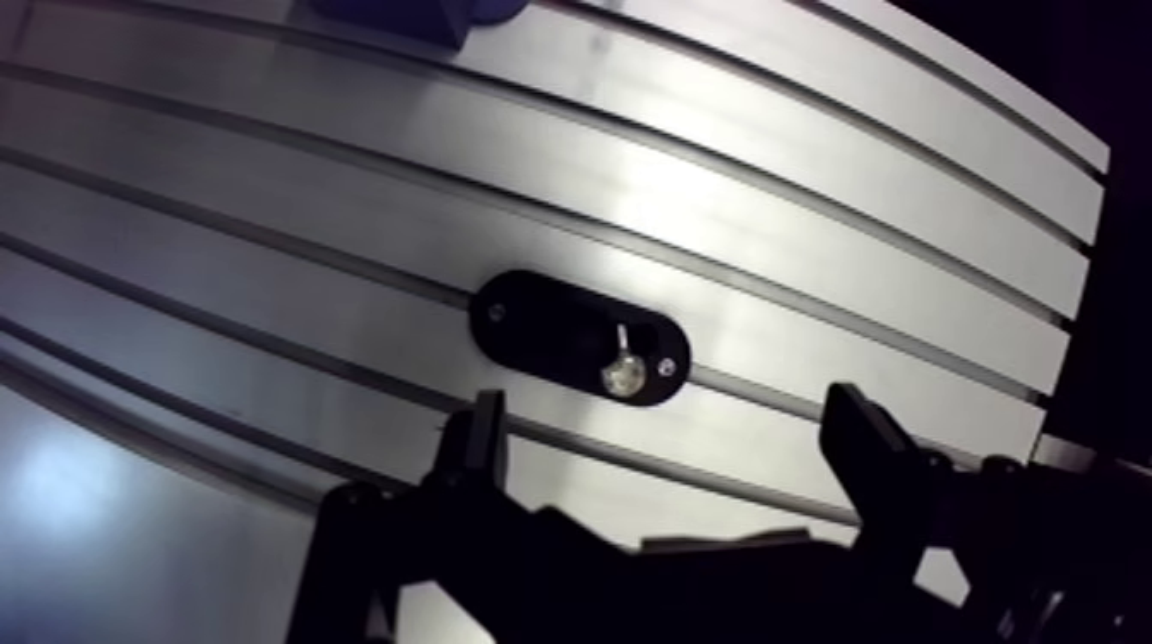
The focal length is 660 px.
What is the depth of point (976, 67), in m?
0.29
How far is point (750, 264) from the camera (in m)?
0.30
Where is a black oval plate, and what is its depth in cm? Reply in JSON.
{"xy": [546, 326], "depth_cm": 29.7}
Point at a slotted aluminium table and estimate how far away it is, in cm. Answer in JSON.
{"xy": [825, 223], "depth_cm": 30.3}
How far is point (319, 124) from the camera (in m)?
0.29
